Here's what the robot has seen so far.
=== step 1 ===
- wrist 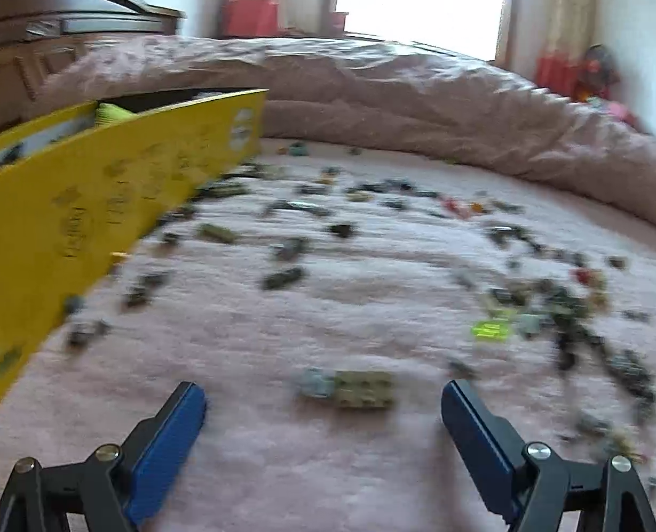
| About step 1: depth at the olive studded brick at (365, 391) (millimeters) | 116 |
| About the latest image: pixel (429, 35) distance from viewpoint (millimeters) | 2149 |
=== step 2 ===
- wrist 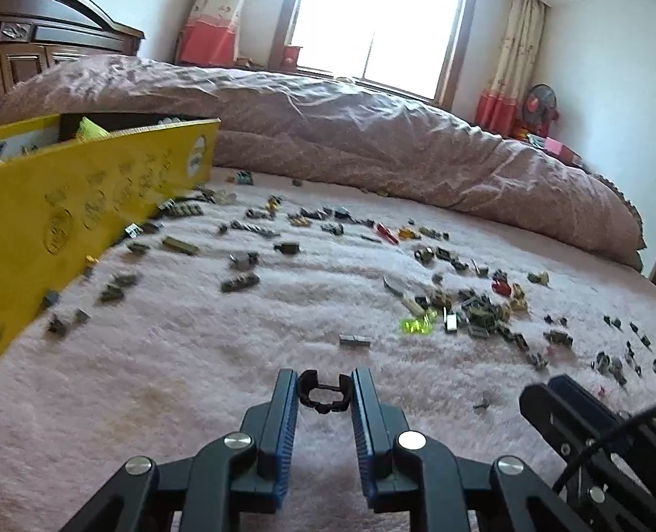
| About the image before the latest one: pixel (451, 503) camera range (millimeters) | 81 |
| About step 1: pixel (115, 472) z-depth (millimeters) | 55 |
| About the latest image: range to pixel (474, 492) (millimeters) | 58 |
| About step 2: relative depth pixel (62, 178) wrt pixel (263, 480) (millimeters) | 67 |
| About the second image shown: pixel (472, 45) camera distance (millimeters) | 2279 |
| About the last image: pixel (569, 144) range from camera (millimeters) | 1927 |
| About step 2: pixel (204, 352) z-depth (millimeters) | 140 |
